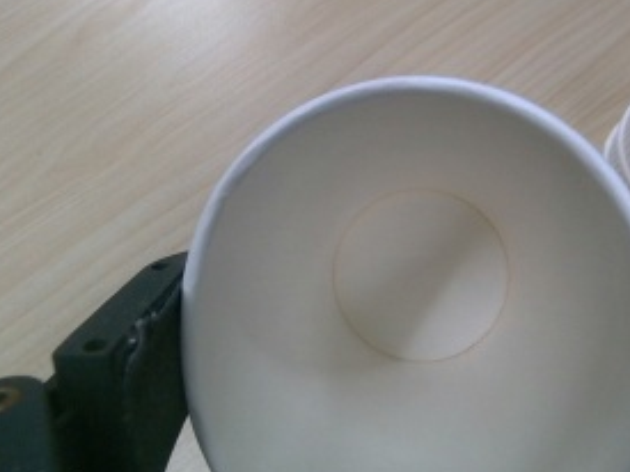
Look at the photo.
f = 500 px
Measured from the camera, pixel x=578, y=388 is 0.084 m away.
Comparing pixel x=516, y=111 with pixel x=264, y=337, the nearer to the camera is pixel x=516, y=111.
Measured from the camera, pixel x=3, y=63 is 0.273 m away.
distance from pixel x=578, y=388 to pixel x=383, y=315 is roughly 0.050 m
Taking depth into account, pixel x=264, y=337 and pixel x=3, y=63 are 0.257 m apart.
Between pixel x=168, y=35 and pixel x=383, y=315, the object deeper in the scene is pixel x=168, y=35.
